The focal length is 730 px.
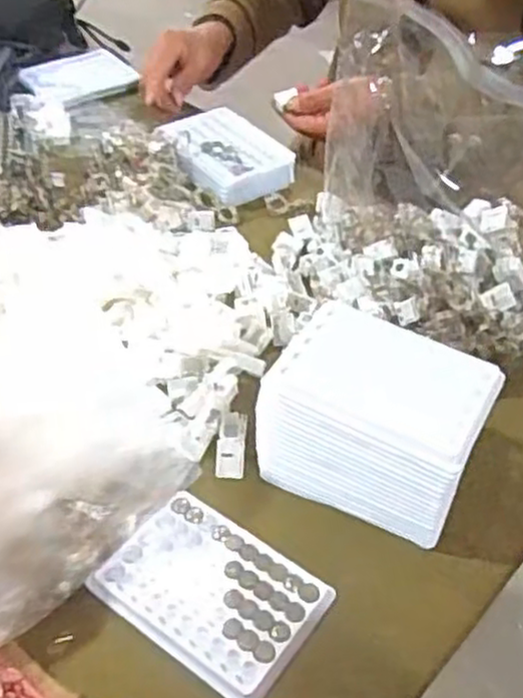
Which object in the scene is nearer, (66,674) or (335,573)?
(66,674)

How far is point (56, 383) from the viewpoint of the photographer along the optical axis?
0.523 meters

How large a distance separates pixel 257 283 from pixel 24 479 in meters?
0.287

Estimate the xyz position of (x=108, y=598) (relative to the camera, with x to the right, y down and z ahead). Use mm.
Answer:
(-94, 154, 440)

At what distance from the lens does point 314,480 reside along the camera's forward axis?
488 millimetres

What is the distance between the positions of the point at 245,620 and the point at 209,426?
0.156 meters

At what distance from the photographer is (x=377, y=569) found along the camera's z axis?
47.4 centimetres

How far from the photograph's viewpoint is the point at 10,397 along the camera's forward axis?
19.45 inches

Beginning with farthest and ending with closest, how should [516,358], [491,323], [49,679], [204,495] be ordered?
[516,358], [491,323], [204,495], [49,679]

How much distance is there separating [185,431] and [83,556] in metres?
0.123

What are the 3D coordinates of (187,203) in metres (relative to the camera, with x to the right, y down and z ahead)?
(-0.074, -0.144, 0.735)

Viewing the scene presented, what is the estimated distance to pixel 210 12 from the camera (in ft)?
3.238

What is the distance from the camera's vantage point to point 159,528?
475mm

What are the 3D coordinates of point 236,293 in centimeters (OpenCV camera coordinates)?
(-2.2, -4.8, 64.2)

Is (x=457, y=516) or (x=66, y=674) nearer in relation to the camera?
(x=66, y=674)

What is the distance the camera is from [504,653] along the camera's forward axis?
117.8 cm

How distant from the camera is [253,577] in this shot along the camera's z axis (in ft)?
1.484

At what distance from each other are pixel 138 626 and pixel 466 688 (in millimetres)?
880

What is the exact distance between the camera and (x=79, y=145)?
86.4cm

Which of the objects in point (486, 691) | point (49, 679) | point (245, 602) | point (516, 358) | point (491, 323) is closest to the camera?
point (49, 679)

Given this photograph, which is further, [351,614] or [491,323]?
[491,323]

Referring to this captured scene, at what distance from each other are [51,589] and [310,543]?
17.3 centimetres

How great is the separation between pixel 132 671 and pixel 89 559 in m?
0.075
